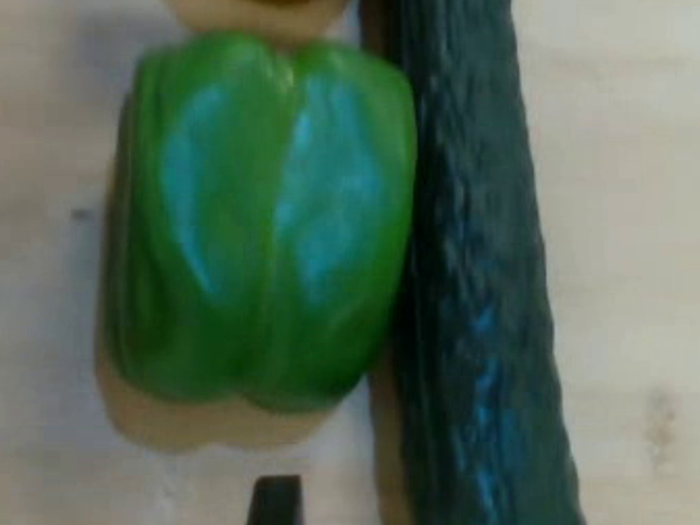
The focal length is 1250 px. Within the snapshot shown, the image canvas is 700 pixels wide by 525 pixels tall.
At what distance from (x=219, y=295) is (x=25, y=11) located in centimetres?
12.5

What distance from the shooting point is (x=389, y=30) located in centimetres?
32.3

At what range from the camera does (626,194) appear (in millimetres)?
335

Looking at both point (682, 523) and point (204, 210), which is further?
point (682, 523)

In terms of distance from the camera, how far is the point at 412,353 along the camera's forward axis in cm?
28.9

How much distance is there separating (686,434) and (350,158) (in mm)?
118

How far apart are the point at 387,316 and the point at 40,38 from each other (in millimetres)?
128

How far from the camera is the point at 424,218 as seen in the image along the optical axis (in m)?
0.29

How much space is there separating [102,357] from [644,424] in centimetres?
13.7

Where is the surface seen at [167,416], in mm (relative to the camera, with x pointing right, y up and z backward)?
(-45, -38, -307)

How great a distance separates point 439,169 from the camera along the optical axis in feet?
0.96

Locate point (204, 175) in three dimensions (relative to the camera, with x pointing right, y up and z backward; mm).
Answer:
(-30, 18, -258)

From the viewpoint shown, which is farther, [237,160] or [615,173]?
[615,173]

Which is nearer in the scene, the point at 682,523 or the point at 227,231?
the point at 227,231

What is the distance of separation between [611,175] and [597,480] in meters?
0.08

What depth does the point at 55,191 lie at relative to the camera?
322 mm

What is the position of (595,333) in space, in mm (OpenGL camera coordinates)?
(63, -18, -323)

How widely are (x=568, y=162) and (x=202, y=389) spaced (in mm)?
123

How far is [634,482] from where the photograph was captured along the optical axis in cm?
31.2

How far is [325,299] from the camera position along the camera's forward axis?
26.4cm

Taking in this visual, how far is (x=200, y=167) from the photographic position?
0.26 meters
